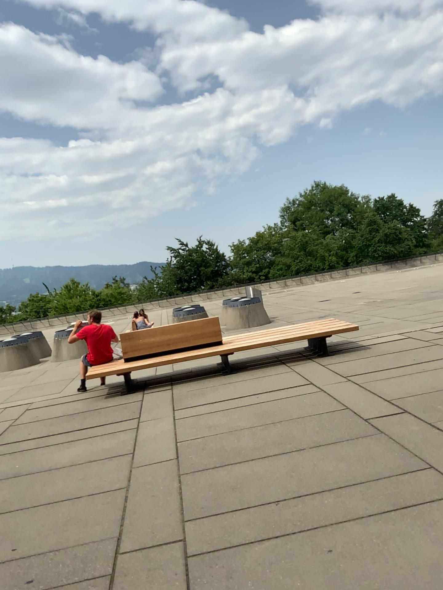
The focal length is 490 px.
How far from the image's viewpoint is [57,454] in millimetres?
4680

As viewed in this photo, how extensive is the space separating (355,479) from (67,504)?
2067 mm

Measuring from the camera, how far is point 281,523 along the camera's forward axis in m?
2.87

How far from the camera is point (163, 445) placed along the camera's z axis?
451 cm

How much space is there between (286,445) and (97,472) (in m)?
1.59

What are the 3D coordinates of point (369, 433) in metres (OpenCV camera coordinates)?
(1.20, 1.15, 4.02)

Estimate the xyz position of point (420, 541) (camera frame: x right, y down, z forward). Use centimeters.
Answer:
(100, 126, 248)

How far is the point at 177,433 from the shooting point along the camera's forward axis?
4777mm

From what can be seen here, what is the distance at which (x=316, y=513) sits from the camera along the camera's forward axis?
9.55 feet

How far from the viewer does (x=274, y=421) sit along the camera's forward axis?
468cm

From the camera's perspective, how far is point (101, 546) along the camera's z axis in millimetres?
2928

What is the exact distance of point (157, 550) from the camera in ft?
9.14

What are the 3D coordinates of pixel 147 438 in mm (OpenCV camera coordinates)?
(-727, 1410, 4770)

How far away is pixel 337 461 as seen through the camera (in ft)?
11.8
